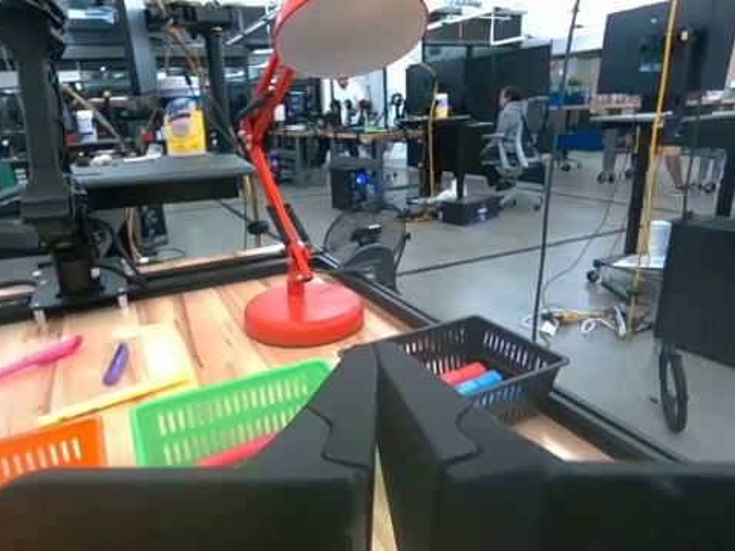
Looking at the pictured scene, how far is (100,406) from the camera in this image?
0.44 metres

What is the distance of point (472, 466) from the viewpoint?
59 mm

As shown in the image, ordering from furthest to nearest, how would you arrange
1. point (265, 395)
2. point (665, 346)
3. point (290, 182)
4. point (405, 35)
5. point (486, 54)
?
point (290, 182), point (486, 54), point (665, 346), point (405, 35), point (265, 395)

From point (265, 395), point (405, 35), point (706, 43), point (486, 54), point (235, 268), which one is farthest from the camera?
point (486, 54)

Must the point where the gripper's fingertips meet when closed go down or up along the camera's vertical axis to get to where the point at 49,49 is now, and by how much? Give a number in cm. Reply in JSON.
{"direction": "up", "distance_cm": 31.1}

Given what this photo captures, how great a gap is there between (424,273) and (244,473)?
10.747 ft

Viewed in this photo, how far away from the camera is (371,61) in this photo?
44.4cm

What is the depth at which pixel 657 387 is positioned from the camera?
1.95 m

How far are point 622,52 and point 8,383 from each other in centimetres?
275.0

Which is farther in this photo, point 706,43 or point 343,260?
point 706,43

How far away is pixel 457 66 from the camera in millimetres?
4568

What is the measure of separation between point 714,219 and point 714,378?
662 mm

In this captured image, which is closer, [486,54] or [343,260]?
[343,260]

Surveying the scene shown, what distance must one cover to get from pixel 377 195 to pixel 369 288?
4.06 metres

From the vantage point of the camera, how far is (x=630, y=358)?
2.17 meters

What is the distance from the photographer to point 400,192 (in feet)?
16.92

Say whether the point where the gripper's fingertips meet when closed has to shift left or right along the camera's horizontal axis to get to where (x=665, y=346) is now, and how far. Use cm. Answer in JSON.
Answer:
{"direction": "right", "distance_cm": 108.0}

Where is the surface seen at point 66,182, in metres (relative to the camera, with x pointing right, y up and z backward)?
(-0.392, 0.121, -0.618)

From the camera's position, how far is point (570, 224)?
414.4cm

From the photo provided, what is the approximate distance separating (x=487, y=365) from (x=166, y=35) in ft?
4.09

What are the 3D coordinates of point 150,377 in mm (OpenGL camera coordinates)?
(-226, -106, -501)

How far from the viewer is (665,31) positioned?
2214mm

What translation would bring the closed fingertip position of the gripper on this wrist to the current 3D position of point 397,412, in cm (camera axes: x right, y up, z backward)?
(0.3, -0.3, 2.7)

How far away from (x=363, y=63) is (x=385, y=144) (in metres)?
4.61

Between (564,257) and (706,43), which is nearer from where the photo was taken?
(706,43)

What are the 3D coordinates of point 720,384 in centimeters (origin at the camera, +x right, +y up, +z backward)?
(132.0, -41.1, -195.1)

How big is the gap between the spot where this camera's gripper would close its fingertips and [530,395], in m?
0.33
